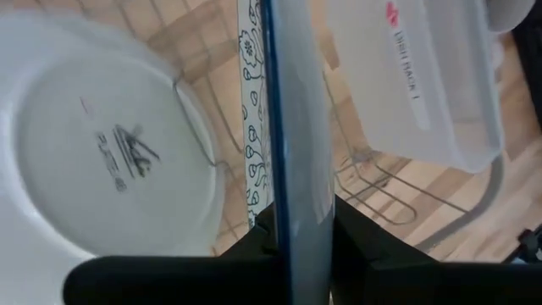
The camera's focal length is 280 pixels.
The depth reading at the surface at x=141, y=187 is 27 centimetres.
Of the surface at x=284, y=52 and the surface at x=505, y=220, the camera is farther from the surface at x=505, y=220.
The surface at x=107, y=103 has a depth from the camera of 25 centimetres.
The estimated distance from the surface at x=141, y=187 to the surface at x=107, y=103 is 9 centimetres.
